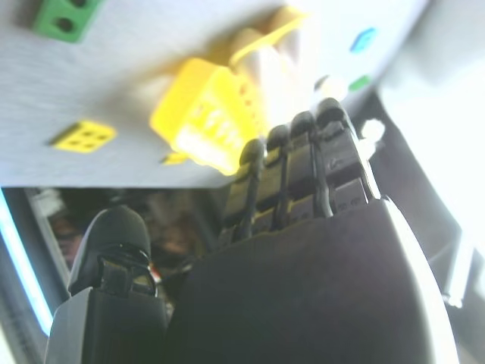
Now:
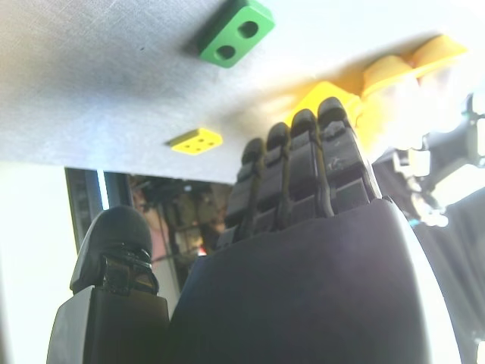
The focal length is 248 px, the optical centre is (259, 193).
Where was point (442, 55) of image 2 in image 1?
[287, 20]
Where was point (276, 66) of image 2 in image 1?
[134, 42]
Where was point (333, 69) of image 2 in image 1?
[196, 42]
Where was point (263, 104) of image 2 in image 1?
[141, 87]
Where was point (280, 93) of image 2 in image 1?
[153, 73]
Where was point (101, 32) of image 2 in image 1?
out of view
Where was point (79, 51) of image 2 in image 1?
out of view
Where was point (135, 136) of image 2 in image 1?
[5, 136]
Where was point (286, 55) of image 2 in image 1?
[139, 29]
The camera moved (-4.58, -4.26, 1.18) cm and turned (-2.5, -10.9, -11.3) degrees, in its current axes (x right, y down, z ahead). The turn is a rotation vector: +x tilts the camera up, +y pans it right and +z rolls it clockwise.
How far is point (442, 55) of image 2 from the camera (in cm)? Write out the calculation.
Match in image 1: (287, 20)
Lens distortion: small
With the camera's turn undone = (287, 20) rotated by (2.5, 10.9, 11.3) degrees = (376, 8)
Disparity in x = 376 - 442 = -66 px
Pixels from centre = 376 - 259 = 117 px
Depth = (focal length * move right - pixels from centre * move ahead) / disparity = (248 * (-4.58) - 117 * 1.18) / (-66) = (-1135.84 - 138.06) / (-66) = -1273.9 / (-66) = 19.3 cm
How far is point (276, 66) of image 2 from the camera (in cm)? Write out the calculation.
Match in image 1: (134, 42)
Lens distortion: small
With the camera's turn undone = (134, 42) rotated by (2.5, 10.9, 11.3) degrees = (217, 20)
Disparity in x = 217 - 276 = -59 px
Pixels from centre = 217 - 259 = -42 px
Depth = (focal length * move right - pixels from centre * move ahead) / disparity = (248 * (-4.58) - (-42) * 1.18) / (-59) = (-1135.84 - (-49.56)) / (-59) = -1086.28 / (-59) = 18.4 cm
